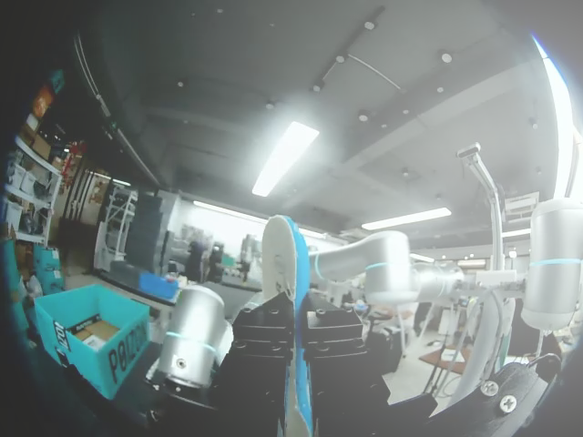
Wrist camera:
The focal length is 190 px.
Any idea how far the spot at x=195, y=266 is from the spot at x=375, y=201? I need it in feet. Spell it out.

Twelve feet

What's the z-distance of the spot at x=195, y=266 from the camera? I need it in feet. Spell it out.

Ten feet

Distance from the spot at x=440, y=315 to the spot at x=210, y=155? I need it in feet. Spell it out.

Nineteen feet

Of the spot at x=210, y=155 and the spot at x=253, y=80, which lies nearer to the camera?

The spot at x=253, y=80

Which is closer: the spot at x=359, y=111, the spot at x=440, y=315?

The spot at x=359, y=111

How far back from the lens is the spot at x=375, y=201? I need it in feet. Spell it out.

Twelve feet

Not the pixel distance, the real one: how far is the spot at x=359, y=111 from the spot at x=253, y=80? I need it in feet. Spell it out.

Four feet

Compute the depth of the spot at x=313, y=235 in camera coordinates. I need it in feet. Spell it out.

Sixteen feet

